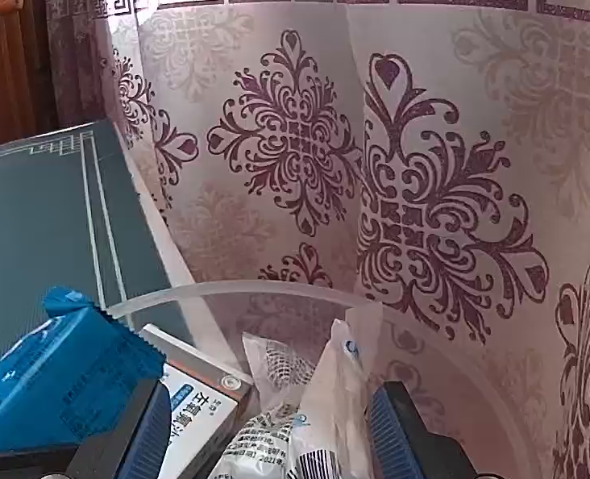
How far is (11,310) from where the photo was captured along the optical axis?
0.290 m

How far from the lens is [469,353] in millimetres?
215

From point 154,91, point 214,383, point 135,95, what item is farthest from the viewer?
point 135,95

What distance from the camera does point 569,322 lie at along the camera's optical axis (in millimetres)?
149

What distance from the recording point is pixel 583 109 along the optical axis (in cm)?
12.8

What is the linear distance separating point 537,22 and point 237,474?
168 millimetres

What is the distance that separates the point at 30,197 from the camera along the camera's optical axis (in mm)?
438

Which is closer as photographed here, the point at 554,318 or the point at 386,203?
the point at 554,318

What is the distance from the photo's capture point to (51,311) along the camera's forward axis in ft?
0.517

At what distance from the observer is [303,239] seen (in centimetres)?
37.6

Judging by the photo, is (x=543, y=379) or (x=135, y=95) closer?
(x=543, y=379)

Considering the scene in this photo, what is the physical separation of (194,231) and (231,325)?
0.115 meters

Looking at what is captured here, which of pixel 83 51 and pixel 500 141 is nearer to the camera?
pixel 500 141

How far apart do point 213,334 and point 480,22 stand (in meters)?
0.194

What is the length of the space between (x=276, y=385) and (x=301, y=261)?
0.204 meters

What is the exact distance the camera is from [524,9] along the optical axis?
5.39 inches

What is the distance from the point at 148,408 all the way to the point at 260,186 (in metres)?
0.279

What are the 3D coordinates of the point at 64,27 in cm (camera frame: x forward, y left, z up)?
(96.0, 51.0, 48.4)

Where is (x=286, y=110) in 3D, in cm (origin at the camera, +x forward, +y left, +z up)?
(33.7, 0.5, 9.0)

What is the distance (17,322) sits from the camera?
0.278 m

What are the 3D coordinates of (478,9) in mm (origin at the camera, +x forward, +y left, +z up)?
(149, -63, 79)

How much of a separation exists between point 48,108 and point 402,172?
3.603 ft

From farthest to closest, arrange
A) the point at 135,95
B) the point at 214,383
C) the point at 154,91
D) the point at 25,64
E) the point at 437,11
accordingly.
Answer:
the point at 25,64
the point at 135,95
the point at 154,91
the point at 214,383
the point at 437,11
